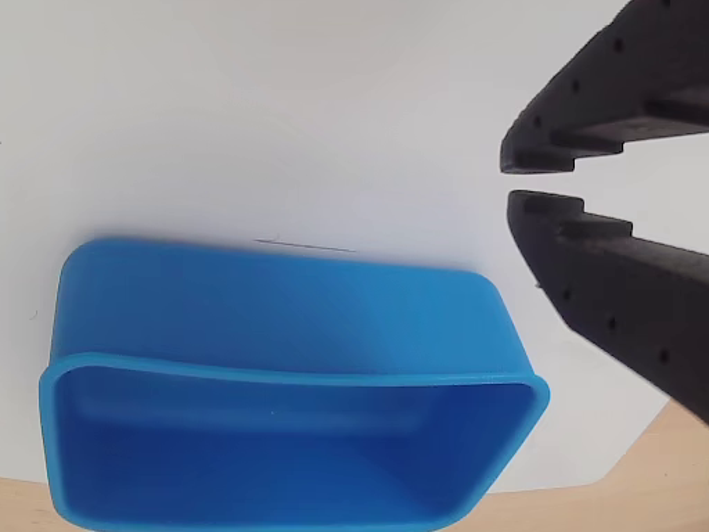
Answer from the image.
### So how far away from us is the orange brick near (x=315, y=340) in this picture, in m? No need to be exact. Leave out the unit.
not in view

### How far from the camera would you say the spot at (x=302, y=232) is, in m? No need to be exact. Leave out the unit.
0.25

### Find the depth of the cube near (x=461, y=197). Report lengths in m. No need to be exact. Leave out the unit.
cube not visible

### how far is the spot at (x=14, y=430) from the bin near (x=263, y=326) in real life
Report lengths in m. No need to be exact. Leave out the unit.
0.21

